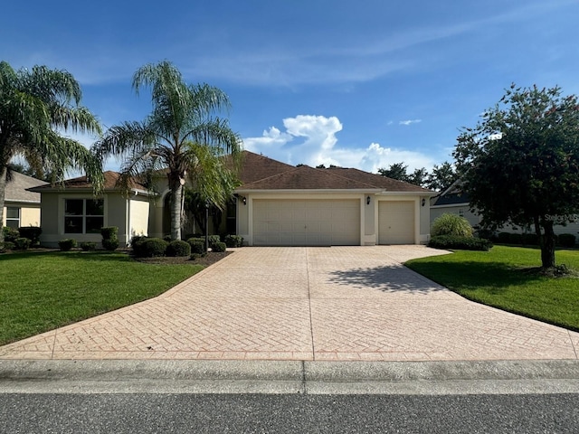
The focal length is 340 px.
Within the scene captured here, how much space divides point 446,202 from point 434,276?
23.1 m

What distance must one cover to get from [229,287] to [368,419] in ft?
17.3

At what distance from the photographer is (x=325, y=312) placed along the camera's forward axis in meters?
5.88

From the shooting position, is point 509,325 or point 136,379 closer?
point 136,379

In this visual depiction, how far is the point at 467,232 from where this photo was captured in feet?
61.0

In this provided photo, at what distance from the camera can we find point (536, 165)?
857 centimetres

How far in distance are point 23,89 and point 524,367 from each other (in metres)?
17.4

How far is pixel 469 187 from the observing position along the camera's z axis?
9812 millimetres

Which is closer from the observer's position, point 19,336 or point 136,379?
point 136,379

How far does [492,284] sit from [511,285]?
15.0 inches

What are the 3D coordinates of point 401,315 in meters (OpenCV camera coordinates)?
(1.88, 1.66, 5.70)

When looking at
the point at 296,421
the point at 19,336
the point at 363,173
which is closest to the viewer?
the point at 296,421

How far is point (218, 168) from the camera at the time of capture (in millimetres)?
13000

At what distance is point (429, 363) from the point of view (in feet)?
12.7

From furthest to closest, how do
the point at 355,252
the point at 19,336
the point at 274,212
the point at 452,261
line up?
the point at 274,212, the point at 355,252, the point at 452,261, the point at 19,336

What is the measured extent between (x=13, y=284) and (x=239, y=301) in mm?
5449

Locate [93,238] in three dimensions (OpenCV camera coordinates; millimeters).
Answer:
(-9858, 1070, 17000)

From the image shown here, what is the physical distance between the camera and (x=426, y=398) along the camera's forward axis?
325cm

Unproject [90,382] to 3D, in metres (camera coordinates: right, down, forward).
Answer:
(-2.13, 1.76, 3.60)

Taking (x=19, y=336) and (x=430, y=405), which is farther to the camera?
(x=19, y=336)

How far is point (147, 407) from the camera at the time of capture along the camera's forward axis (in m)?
3.08

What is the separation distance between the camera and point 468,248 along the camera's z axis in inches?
632

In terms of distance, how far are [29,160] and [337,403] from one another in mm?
16473
